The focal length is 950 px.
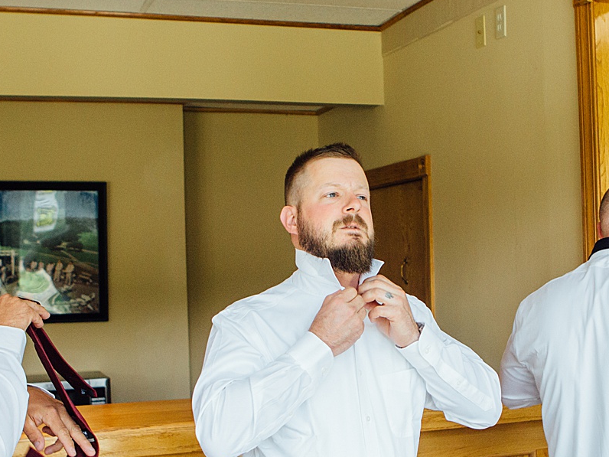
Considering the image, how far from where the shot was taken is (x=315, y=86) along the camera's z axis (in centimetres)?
515

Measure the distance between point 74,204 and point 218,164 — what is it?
107 cm

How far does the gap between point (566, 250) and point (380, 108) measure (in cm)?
197

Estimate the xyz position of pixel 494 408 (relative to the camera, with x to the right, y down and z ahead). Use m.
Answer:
(0.40, 0.38, 1.98)

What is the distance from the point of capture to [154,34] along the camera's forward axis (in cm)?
492

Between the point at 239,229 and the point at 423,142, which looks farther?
the point at 239,229

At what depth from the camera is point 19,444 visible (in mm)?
2452

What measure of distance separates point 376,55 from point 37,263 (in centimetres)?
219

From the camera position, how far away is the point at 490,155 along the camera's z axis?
4.12 metres

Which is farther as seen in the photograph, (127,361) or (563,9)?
(127,361)

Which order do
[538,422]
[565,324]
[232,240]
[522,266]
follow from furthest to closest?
[232,240] > [522,266] > [538,422] > [565,324]

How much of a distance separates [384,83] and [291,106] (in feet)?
2.17

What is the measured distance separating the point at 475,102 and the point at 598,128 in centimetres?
95

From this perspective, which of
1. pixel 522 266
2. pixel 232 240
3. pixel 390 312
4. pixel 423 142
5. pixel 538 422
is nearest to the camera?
pixel 390 312

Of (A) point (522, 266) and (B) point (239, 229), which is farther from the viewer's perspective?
(B) point (239, 229)

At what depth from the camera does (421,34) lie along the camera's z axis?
4.75 meters

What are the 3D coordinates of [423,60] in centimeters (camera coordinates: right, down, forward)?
(58, -82, 475)

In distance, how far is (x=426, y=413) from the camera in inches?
115

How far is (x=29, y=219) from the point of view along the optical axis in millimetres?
5248

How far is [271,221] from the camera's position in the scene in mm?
6144

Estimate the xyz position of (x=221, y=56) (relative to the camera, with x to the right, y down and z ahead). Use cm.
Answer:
(-43, -89, 501)

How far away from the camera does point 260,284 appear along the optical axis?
614 cm

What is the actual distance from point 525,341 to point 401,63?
9.49ft
